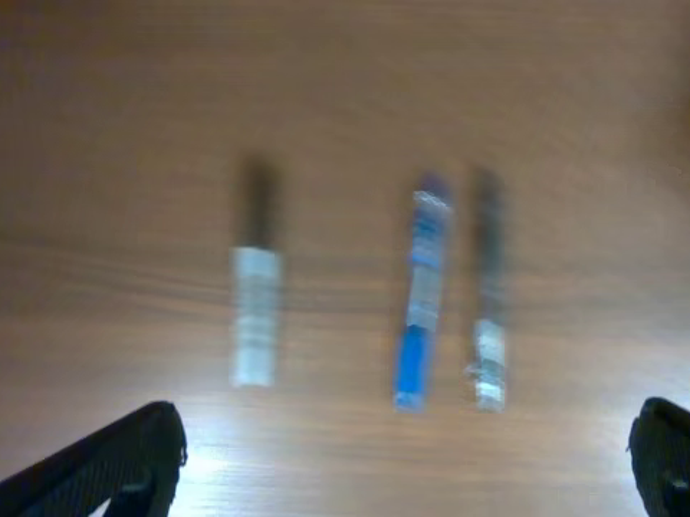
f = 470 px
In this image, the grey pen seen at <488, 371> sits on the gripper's right.
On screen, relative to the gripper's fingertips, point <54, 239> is higher.
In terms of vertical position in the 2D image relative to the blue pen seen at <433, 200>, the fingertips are further down.
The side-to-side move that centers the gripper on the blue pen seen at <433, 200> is 1.2 centimetres to the right.
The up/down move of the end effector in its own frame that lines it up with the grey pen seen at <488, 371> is 12.0 centimetres down.
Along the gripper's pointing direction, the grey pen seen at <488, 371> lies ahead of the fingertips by 16.3 centimetres.
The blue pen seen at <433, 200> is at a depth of 28.2 centimetres.
